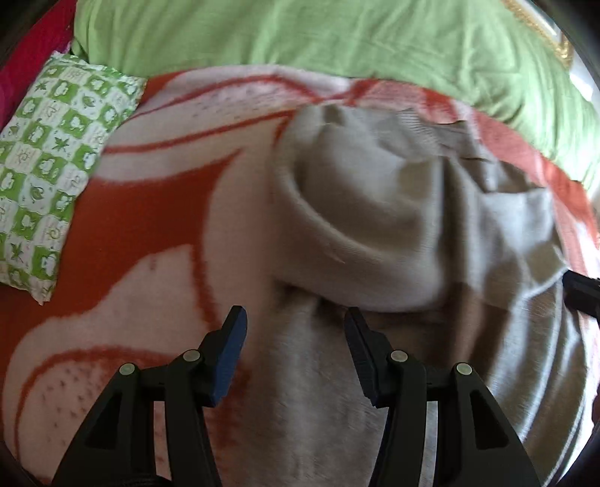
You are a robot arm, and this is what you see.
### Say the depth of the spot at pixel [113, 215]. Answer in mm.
It's about 209mm away.

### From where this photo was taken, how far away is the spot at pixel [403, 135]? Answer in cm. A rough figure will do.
It's roughly 26cm from the lens.

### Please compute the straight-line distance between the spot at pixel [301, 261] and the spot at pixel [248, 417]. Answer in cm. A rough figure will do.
About 13cm apart.

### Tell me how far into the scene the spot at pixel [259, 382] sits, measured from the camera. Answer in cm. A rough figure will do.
It's roughly 14cm from the lens.

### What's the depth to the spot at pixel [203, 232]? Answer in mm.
Close to 206mm.

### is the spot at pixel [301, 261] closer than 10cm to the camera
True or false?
false

